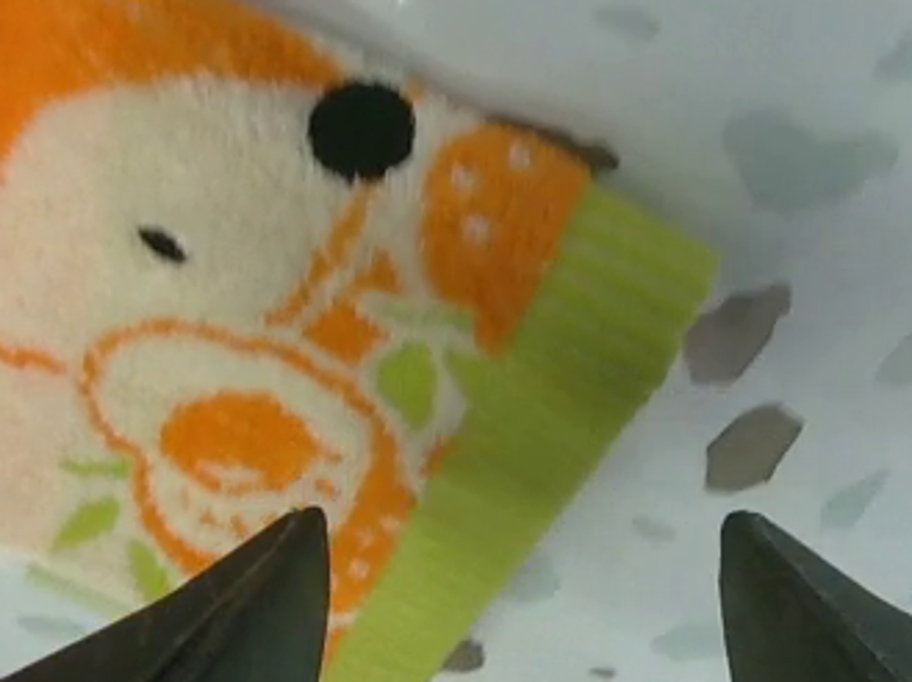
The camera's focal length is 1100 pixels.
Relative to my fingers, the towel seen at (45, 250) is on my left.
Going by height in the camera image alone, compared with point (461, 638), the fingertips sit higher.
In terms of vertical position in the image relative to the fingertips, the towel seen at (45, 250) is further up.
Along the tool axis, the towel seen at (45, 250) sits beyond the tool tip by 1.6 in.
